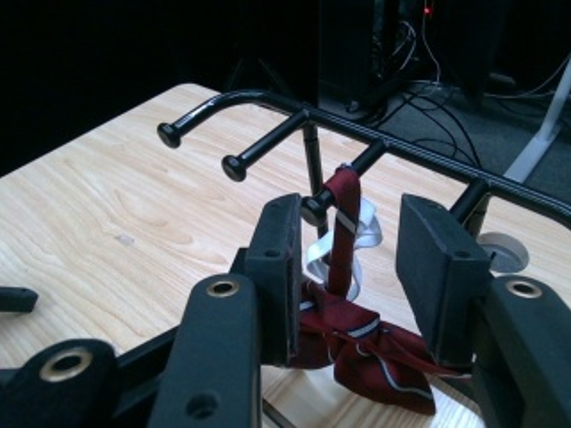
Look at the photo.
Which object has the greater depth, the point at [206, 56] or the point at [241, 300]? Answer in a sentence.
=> Measured from the camera, the farther of the point at [206, 56] and the point at [241, 300] is the point at [206, 56].
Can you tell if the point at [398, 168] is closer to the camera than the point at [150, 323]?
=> No
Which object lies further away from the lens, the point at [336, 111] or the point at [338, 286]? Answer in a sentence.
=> Checking the point at [336, 111] against the point at [338, 286], the farther from the camera turns out to be the point at [336, 111].
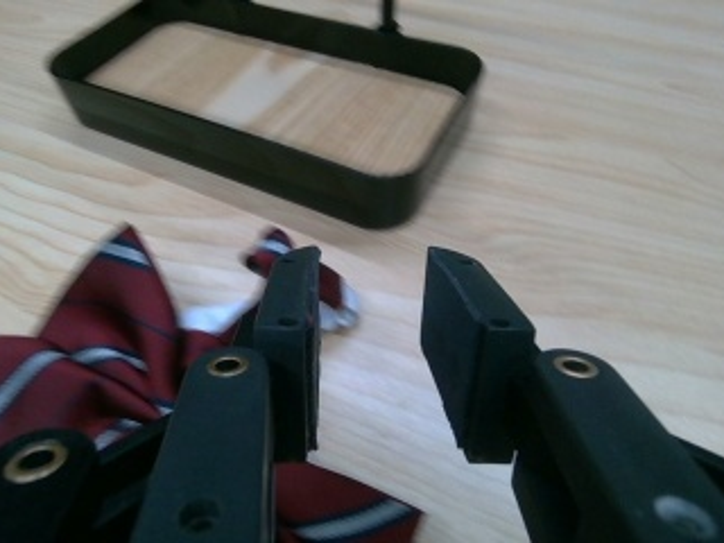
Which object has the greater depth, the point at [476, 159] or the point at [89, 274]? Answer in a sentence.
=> Measured from the camera, the farther of the point at [476, 159] and the point at [89, 274] is the point at [476, 159].
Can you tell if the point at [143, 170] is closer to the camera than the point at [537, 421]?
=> No
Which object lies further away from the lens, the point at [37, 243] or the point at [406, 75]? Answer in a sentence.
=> Checking the point at [37, 243] against the point at [406, 75], the farther from the camera turns out to be the point at [406, 75].
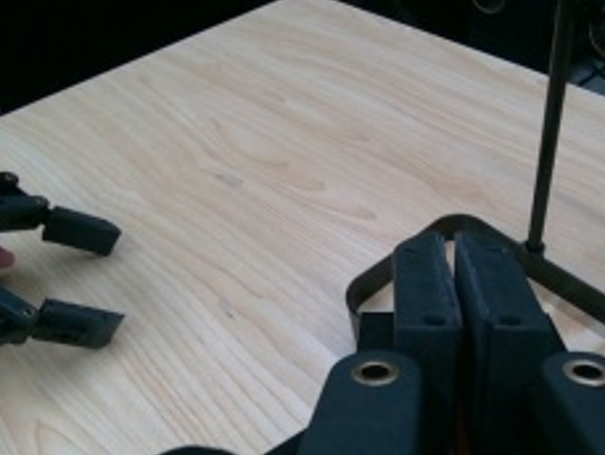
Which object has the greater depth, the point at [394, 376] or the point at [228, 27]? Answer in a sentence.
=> Measured from the camera, the farther of the point at [394, 376] and the point at [228, 27] is the point at [228, 27].
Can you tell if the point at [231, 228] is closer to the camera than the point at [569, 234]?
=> No
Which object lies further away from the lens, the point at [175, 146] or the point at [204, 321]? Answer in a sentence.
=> Checking the point at [175, 146] against the point at [204, 321], the farther from the camera turns out to be the point at [175, 146].
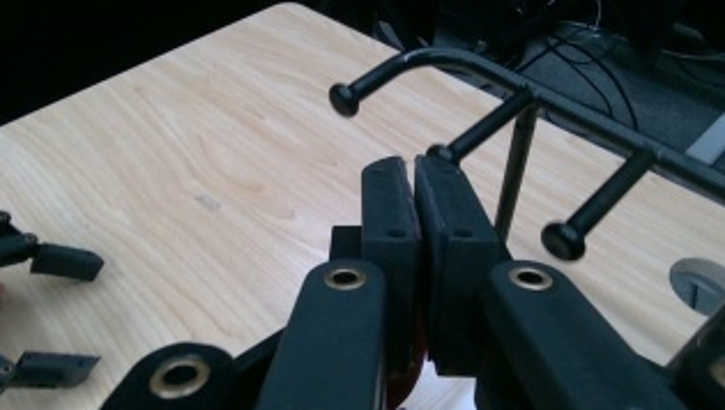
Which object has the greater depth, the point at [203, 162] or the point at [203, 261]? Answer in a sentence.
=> Measured from the camera, the farther of the point at [203, 162] and the point at [203, 261] is the point at [203, 162].
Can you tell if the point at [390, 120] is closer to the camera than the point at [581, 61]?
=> Yes
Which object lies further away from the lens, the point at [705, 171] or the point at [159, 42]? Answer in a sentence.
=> Checking the point at [705, 171] against the point at [159, 42], the farther from the camera turns out to be the point at [159, 42].
